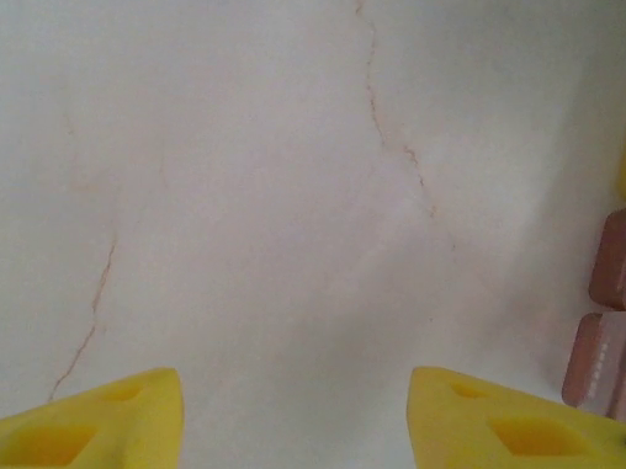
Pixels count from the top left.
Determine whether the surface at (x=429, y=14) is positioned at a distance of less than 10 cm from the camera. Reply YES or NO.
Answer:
NO.
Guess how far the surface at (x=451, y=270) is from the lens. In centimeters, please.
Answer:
14.7 cm.
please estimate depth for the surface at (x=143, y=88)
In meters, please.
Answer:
0.174 m.
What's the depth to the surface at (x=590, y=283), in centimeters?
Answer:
13.8 cm.
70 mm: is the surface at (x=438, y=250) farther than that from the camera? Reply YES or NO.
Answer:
YES.
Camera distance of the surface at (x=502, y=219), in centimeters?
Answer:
14.5 cm.
